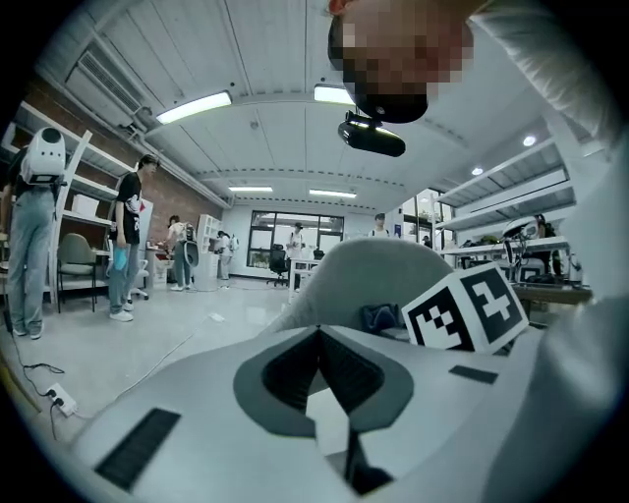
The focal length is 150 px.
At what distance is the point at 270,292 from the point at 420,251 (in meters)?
3.295

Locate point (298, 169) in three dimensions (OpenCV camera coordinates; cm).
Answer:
(-39.0, -195.0, 322.9)

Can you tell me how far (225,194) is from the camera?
172.04 inches

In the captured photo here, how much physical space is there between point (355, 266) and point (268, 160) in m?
3.509

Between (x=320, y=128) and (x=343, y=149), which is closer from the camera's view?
(x=320, y=128)

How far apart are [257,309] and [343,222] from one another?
4081 mm

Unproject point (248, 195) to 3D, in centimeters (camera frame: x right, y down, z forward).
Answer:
(-226.5, -189.9, 461.8)

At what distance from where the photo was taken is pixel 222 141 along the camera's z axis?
2.196m

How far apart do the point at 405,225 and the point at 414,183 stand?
2.682 meters

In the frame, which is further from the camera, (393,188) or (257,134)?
(393,188)

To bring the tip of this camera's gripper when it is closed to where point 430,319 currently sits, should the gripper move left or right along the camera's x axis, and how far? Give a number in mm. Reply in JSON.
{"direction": "right", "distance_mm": 101}

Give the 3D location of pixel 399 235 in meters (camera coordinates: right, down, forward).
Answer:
(3.310, -0.641, 5.313)

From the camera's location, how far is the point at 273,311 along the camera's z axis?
2020 millimetres

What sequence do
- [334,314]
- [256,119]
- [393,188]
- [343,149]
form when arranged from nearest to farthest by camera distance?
[334,314]
[256,119]
[343,149]
[393,188]

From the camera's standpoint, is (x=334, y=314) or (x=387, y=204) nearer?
(x=334, y=314)

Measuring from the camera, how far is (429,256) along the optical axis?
0.269m

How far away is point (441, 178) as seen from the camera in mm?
2634

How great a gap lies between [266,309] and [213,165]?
357.2cm

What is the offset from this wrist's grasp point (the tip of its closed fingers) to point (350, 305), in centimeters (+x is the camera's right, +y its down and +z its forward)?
(5.2, 3.7, 12.7)

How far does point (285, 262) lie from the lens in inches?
172.30

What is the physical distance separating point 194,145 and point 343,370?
3.931 metres

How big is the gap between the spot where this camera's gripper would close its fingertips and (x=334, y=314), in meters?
0.125

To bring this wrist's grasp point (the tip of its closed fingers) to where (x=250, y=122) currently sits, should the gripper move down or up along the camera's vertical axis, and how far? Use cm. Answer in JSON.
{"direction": "up", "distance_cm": 215.6}

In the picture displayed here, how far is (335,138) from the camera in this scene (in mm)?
2179

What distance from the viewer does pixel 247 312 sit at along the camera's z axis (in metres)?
1.819

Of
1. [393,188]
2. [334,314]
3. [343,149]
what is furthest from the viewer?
[393,188]

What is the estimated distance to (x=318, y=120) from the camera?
182.8cm
